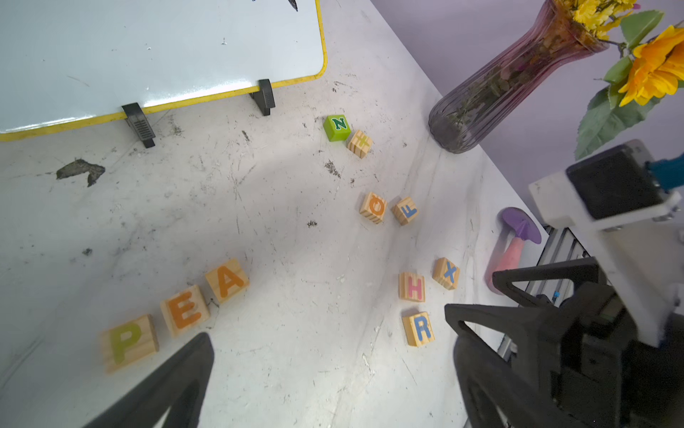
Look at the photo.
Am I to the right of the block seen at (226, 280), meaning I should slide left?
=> yes
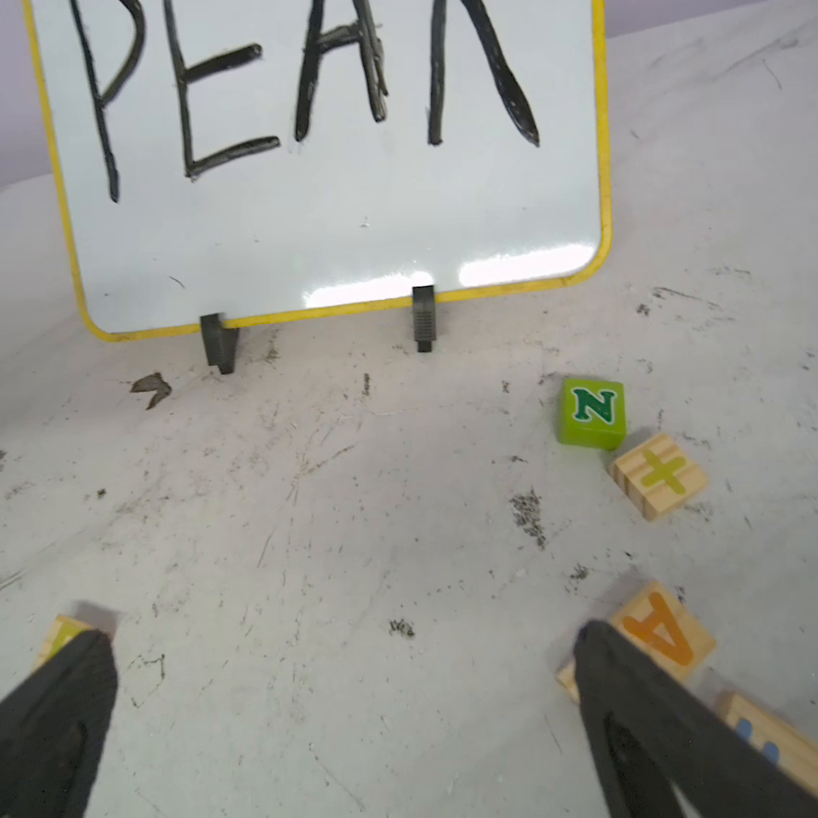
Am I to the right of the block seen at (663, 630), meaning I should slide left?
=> no
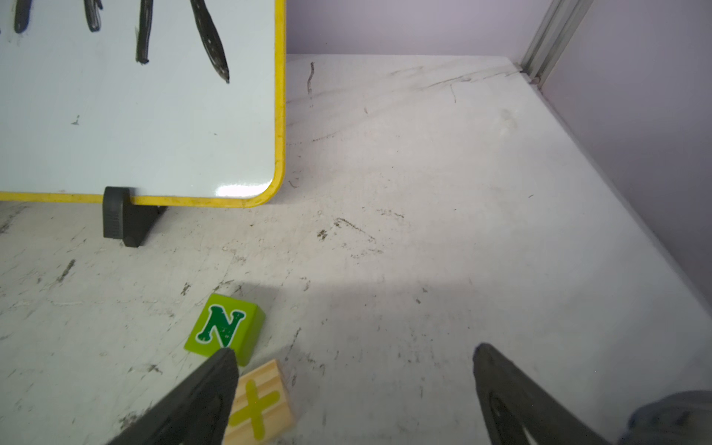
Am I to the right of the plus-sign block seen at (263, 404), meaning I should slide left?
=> yes
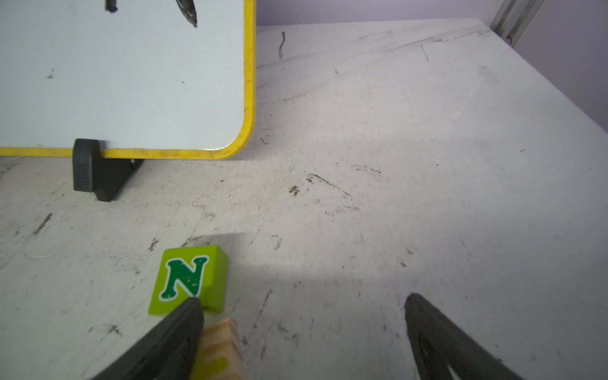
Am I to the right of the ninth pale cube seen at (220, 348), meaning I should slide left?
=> yes
